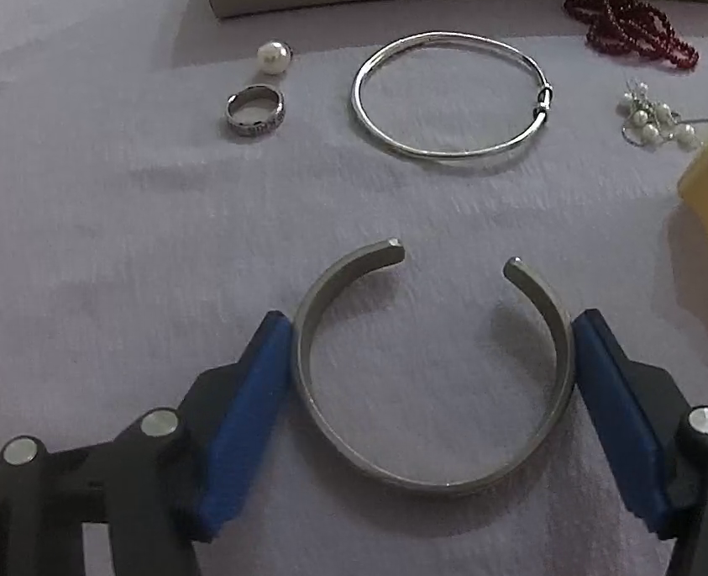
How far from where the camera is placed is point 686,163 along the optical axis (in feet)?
0.50

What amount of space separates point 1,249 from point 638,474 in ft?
0.64

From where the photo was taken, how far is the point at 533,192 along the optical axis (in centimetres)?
15.1

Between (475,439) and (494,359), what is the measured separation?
0.02 m

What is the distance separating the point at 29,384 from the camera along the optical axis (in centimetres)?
13.1

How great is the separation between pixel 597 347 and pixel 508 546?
51 millimetres

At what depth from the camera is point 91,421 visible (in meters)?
0.13

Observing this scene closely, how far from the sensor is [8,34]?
9.11 inches

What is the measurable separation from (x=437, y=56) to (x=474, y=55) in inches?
0.61

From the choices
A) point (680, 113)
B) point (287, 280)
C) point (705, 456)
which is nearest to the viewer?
point (705, 456)

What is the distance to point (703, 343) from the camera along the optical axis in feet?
0.40

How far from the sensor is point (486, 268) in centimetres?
14.0

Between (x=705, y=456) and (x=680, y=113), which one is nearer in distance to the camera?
(x=705, y=456)

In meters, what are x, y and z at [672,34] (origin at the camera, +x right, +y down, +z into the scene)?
(0.144, -0.111, 0.181)

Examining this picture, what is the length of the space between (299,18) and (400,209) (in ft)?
0.38

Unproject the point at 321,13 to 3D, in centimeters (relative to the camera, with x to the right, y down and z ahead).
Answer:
(-1.8, -11.9, 20.5)

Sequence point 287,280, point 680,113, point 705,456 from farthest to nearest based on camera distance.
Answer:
point 680,113, point 287,280, point 705,456

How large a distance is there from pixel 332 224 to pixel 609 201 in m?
0.09

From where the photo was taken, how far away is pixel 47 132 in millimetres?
183

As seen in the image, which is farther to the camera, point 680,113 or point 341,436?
point 680,113

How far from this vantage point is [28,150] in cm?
17.8

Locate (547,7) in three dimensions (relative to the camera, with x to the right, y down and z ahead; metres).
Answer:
(0.087, -0.128, 0.200)
